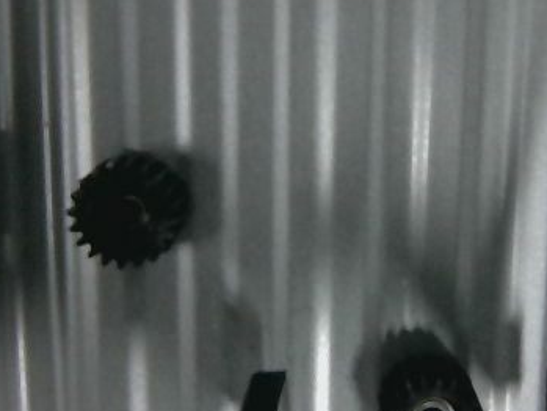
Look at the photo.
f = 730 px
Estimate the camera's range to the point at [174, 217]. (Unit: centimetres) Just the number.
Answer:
14.7
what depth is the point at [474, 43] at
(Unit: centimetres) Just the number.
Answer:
14.6
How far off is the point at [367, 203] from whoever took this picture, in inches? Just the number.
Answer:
6.1
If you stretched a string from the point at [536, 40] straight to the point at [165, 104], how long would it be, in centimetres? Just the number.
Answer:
7.9
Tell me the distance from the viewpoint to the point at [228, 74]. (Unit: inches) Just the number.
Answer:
6.0
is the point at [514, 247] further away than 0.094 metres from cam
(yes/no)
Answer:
Yes.
